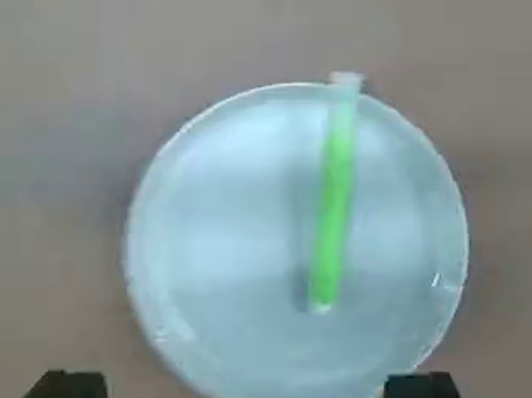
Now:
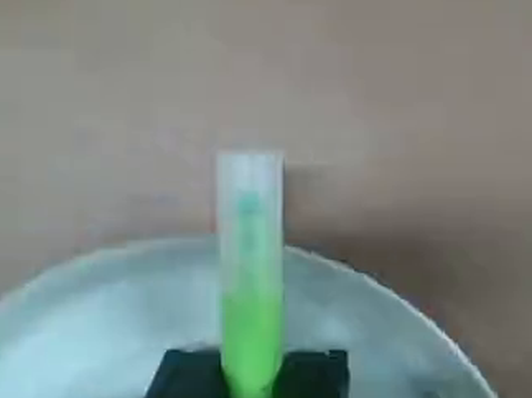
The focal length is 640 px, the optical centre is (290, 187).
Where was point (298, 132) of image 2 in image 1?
[354, 31]
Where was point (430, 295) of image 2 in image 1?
[419, 125]
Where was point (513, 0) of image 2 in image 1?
out of view
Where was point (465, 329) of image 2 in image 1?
[437, 145]
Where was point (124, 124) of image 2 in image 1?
[257, 22]
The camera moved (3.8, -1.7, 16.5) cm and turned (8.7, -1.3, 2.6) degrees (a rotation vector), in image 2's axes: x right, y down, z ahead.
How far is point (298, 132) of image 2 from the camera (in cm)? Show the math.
Same point in image 1: (354, 31)
Lens distortion: small
With the camera's turn undone = (354, 31) rotated by (-8.7, 1.3, -2.6) degrees = (362, 128)
Shift in x = 362 - 298 = 64 px
Pixels from centre = 362 - 290 = 72 px
Depth = (focal length * move right - pixels from centre * move ahead) / shift = (640 * 3.8 - 72 * 16.5) / 64 = (2432 - 1188) / 64 = 1244 / 64 = 19.4 cm
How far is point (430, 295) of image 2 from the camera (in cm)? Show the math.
Same point in image 1: (419, 125)
Lens distortion: small
With the camera's turn undone = (419, 125) rotated by (-8.7, 1.3, -2.6) degrees = (433, 216)
Shift in y = 216 - 295 = -79 px
Pixels from centre = 216 - 187 = 29 px
Depth = (focal length * move down - pixels from centre * move ahead) / shift = (640 * (-1.7) - 29 * 16.5) / (-79) = (-1088 - 478.5) / (-79) = -1566.5 / (-79) = 19.8 cm
